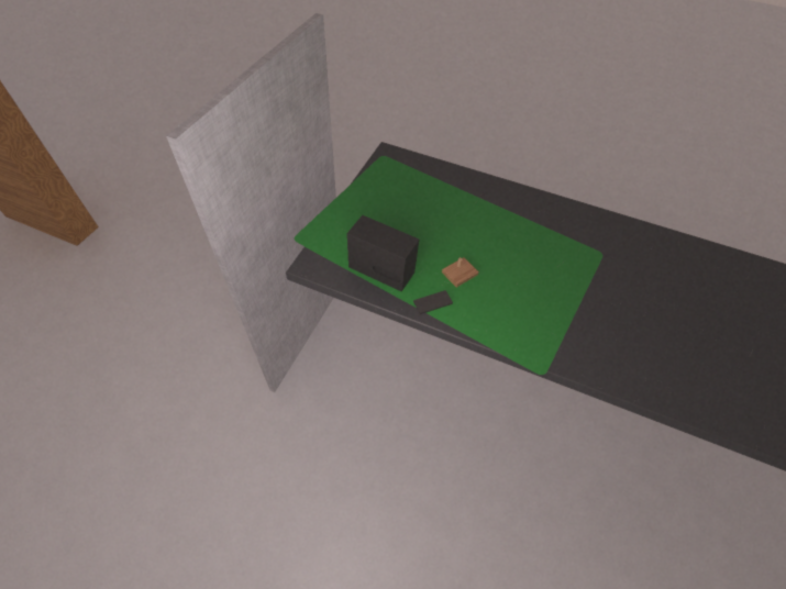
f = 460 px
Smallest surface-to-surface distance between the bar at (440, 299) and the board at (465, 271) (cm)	2.7
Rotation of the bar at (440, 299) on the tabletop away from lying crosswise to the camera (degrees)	22
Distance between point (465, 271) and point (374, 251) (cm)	21.6
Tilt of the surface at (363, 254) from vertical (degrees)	0
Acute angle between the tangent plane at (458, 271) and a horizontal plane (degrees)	1
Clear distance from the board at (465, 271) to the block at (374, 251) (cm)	6.0
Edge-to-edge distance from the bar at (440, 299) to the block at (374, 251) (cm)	3.4
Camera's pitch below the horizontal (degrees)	54
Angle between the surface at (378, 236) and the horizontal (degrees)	0
